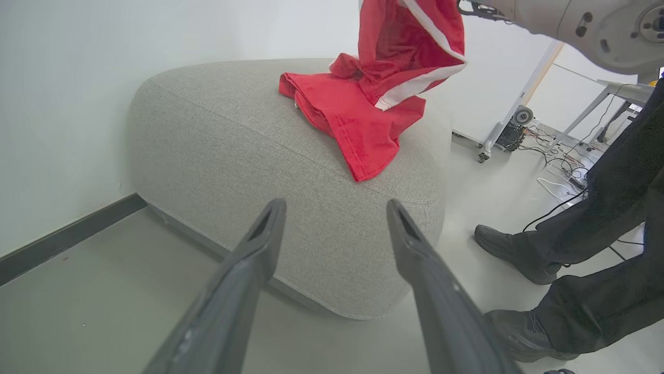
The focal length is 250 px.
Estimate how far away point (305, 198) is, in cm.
35.6
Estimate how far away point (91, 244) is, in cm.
49.7
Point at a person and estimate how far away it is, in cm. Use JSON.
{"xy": [518, 249], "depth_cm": 80.7}
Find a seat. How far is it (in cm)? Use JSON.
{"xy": [233, 135], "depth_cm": 36.9}
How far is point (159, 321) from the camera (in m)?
0.431
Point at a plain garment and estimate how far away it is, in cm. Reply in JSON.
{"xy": [358, 130], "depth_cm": 34.5}
